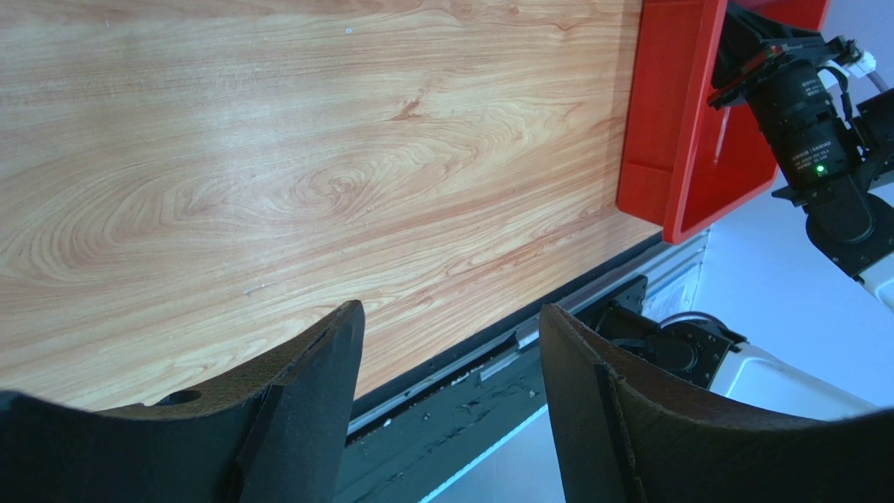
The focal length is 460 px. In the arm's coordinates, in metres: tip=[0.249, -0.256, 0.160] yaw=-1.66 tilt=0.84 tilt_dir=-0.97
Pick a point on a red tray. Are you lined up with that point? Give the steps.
Red tray: pixel (684, 193)
Where the gripper would land, going straight down: (277, 212)
Offset right in the image ≈ 0.350 m
Offset up in the image ≈ -0.029 m (measured parallel to the ground, though from here the point appears above the landing spot)
Image right, in the arm's axes = (cos(yaw), sin(yaw)) = (cos(-1.66), sin(-1.66)) = (-0.089, -0.996)
Image up, in the arm's axes = (-sin(yaw), cos(yaw)) = (0.996, -0.089)
Move = offset right × image right + offset up × image up = 0.350 × (-0.089, -0.996) + (-0.029) × (0.996, -0.089) = (-0.060, -0.346) m
Target = tip + move = (0.249, -0.256) + (-0.060, -0.346) = (0.189, -0.602) m
Distance to move = √((-0.060)² + (-0.346)²) = 0.351 m
Lined up (within 0.02 m)? 0.351 ≥ 0.02, so no
